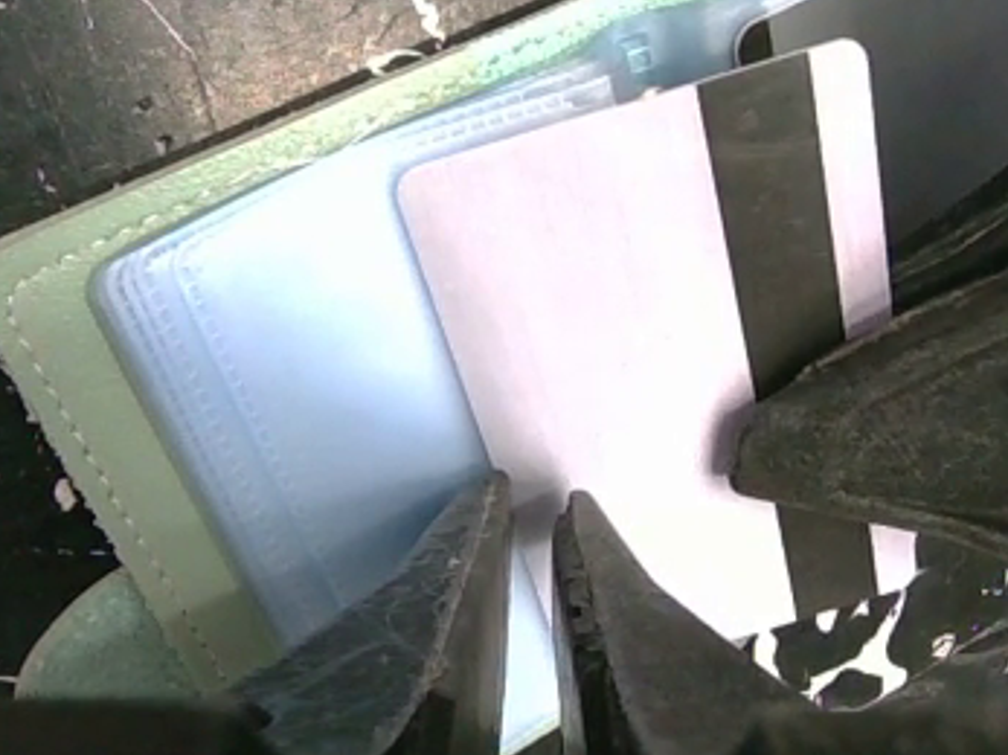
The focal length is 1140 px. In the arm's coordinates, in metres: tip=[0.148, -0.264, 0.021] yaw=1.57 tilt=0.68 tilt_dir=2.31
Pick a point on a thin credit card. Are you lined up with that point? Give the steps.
Thin credit card: pixel (640, 262)
Where the gripper would land if it went straight down: (524, 514)
Gap right in the picture ≈ 0.012 m
Gap up in the picture ≈ 0.036 m
Picture right, in the arm's axes = (cos(yaw), sin(yaw)) = (cos(1.57), sin(1.57)) = (0.001, 1.000)
Picture up, in the arm's axes = (-sin(yaw), cos(yaw)) = (-1.000, 0.001)
Move = gap right × picture right + gap up × picture up = 0.012 × (0.001, 1.000) + 0.036 × (-1.000, 0.001) = (-0.036, 0.012) m
New position = tip + move = (0.148, -0.264) + (-0.036, 0.012) = (0.112, -0.252) m
Length of the move = √((-0.036)² + 0.012²) = 0.038 m
Lined up (within 0.02 m)? 0.038 ≥ 0.02, so no
